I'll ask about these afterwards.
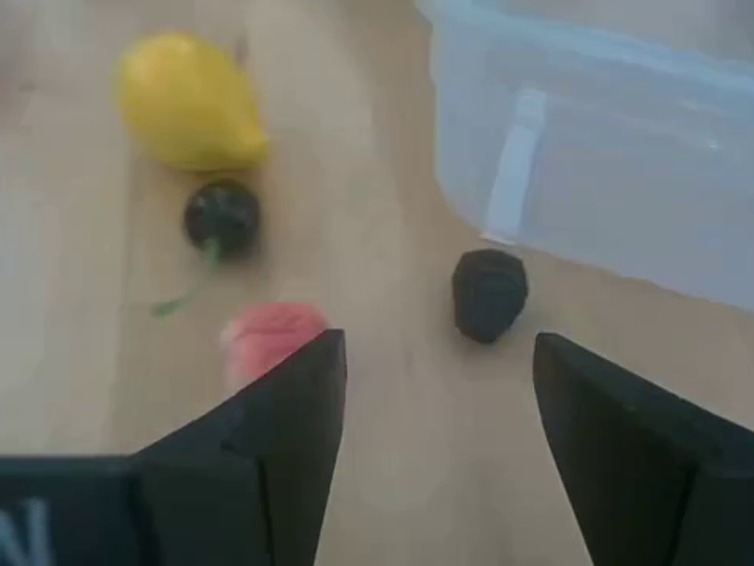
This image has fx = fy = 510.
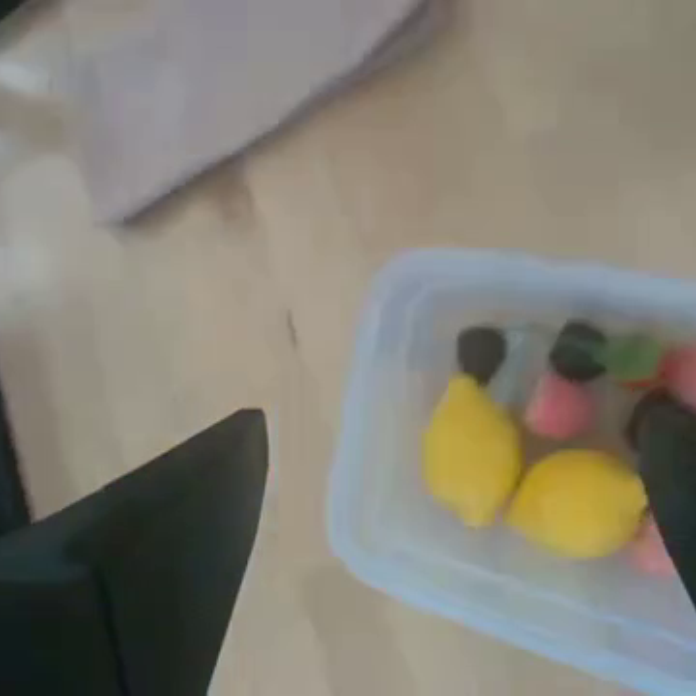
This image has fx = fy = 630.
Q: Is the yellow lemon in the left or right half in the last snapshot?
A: right
